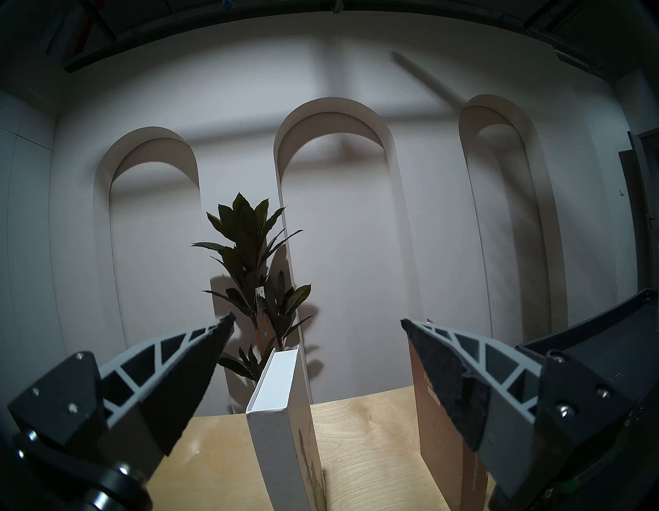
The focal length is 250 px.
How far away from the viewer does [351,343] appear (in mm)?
1732

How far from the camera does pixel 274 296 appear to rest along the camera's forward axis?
1456 mm

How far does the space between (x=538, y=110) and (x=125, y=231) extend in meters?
3.377

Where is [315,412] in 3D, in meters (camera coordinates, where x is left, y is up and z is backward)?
(0.020, -0.408, -0.612)

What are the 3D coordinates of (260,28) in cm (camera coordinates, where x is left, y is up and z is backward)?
(45.8, 163.5, -156.9)

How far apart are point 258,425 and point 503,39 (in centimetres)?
306.6

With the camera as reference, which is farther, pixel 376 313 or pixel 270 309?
pixel 376 313

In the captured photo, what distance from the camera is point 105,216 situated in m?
1.578

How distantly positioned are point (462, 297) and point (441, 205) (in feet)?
2.054

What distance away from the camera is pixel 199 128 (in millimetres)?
1517

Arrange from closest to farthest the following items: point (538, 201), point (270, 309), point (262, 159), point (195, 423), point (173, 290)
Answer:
point (195, 423) → point (270, 309) → point (262, 159) → point (173, 290) → point (538, 201)

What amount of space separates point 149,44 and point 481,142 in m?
2.716

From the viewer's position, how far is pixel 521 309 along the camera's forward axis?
71.35 inches

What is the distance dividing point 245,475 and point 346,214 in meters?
1.545

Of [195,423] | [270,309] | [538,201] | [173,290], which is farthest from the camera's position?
[538,201]

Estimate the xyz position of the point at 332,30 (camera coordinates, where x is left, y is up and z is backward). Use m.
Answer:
(-0.070, 1.626, -1.604)

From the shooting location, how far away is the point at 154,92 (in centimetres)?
150.2

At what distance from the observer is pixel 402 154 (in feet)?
5.242

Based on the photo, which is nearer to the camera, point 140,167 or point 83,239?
point 83,239

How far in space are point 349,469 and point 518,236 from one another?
2.142m

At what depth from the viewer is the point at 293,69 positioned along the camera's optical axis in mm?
1574

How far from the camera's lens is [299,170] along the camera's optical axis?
174.8 centimetres
